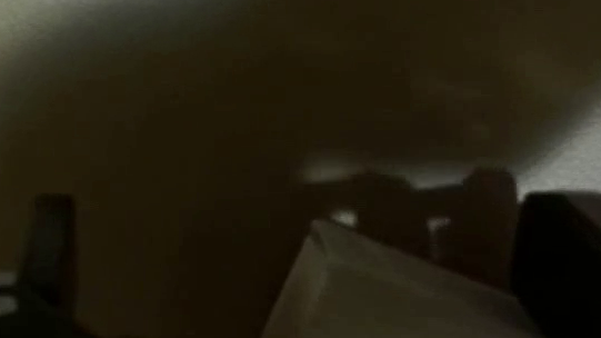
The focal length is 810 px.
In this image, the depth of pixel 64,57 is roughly twenty-one centimetres.
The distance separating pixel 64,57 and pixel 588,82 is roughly thirteen centimetres.
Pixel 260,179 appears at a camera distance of twenty-one centimetres.
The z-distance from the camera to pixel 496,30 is twenty-one centimetres.
